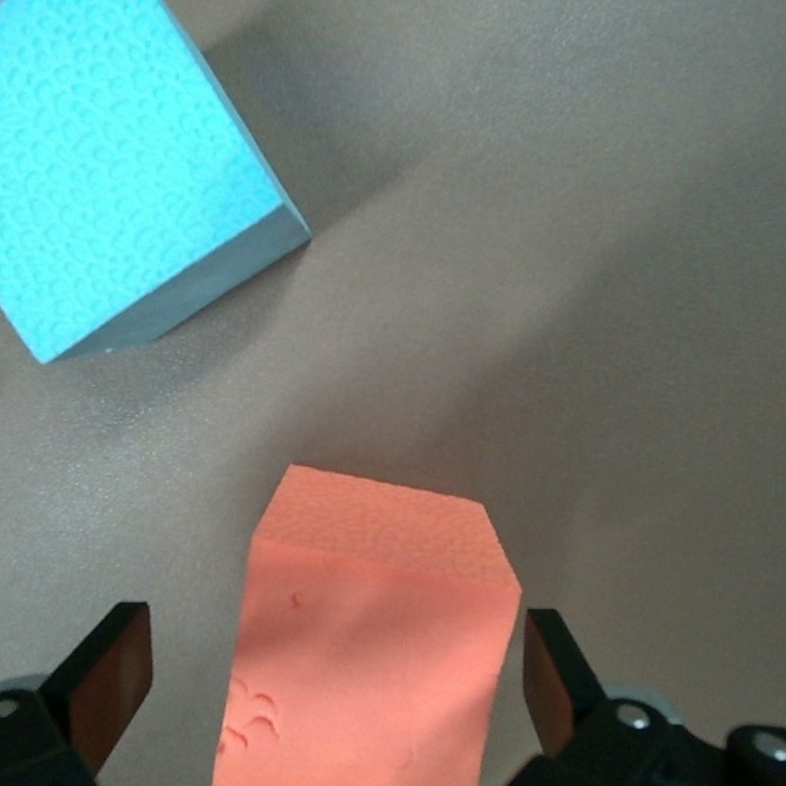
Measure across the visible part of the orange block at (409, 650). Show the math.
Actual size ≈ 5.7 cm
Opposite edges: (241, 623), (500, 666)
Apparent size = sqrt((500 - 241)^2 + (666 - 623)^2) = 263 px
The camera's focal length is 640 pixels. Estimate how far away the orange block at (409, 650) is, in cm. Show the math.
Depth = focal length * actual size / apparent size = 640 * 5.7 / 263 = 13.9 cm
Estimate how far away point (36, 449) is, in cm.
19.2
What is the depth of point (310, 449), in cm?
19.1
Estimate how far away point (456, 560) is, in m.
0.144
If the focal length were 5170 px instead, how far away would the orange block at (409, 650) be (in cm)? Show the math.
Depth = focal length * actual size / apparent size = 5170 * 5.7 / 263 = 112.0 cm
